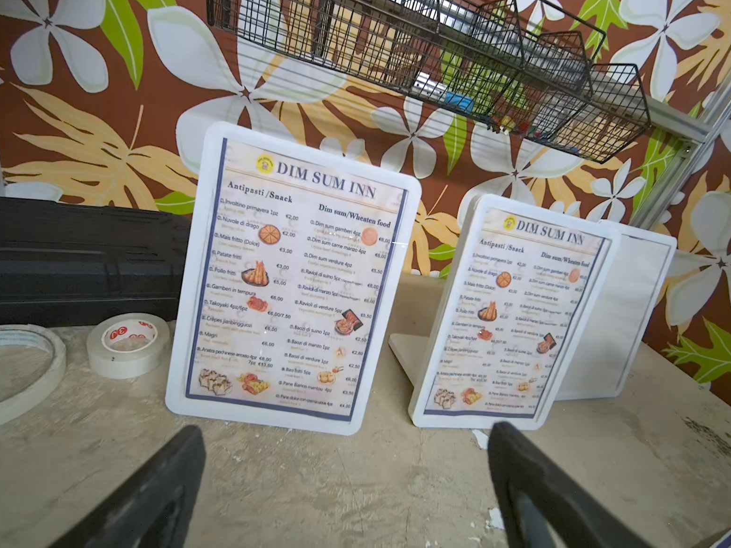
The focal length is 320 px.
The gap from the gripper tips to the big tape roll at <130, 341> is around 30.0 cm.
In camera coordinates, the framed menus at <302, 221> has a depth of 25.0 cm.
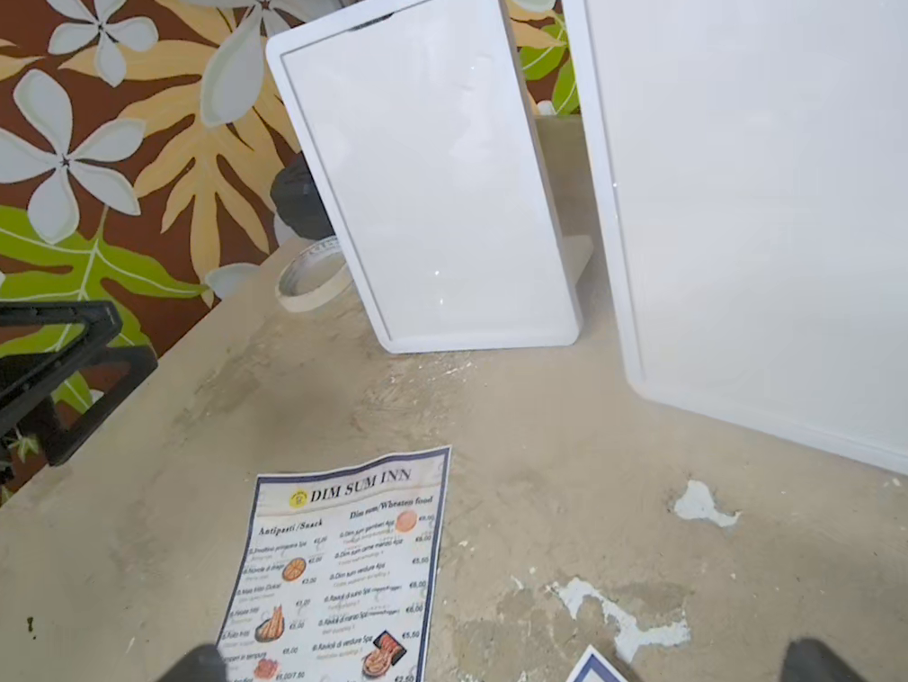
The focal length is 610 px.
The gap from the gripper tips to the menus at <322, 641> is around 27.9 cm.
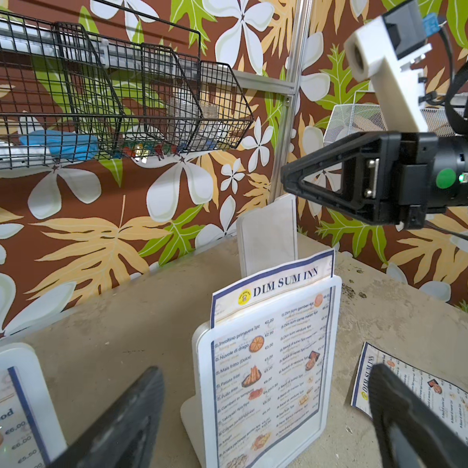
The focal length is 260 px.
The gap from the gripper tips to the menu at <269, 374> is around 17.6 cm.
